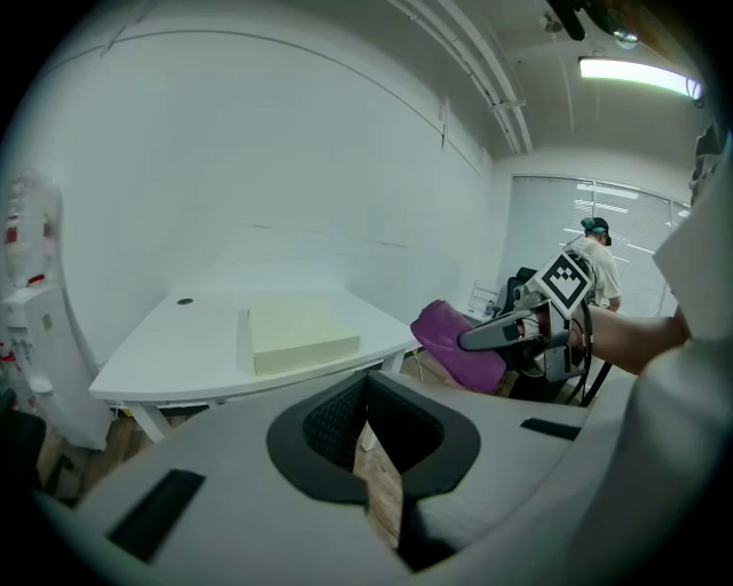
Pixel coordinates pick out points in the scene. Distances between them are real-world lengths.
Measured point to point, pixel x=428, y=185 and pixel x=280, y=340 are 153.8 cm apart.
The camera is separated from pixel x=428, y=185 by 128.1 cm.
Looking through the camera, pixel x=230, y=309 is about 54.0 cm away.
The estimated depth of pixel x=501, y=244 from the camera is 219.5 cm.
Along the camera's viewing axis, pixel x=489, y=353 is 19.9 cm out.
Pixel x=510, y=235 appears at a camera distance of 210.5 cm.
